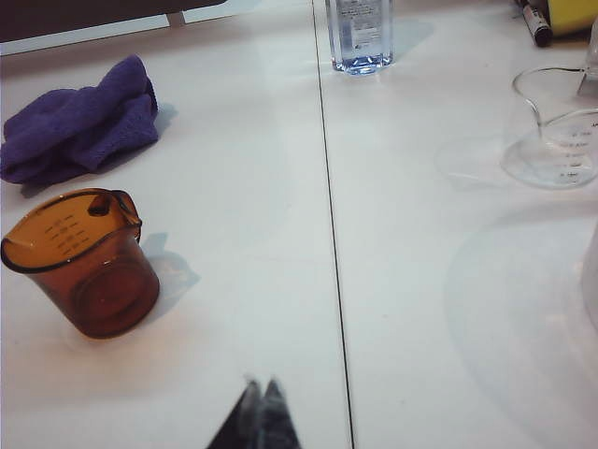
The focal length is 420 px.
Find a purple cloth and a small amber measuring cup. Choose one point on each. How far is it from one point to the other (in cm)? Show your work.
Purple cloth: at (67, 133), depth ≈ 33.9 cm
Small amber measuring cup: at (76, 243), depth ≈ 23.8 cm
Gap in the image plane ≈ 10.2 cm
Depth gap = 33.9 − 23.8 = 10.1 cm
Distance = √(gap in the image plane² + depth gap²) = √(10.2² + 10.1²) = 14.4 cm
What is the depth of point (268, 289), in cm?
24.0
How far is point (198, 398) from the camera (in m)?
0.20
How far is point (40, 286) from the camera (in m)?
0.20
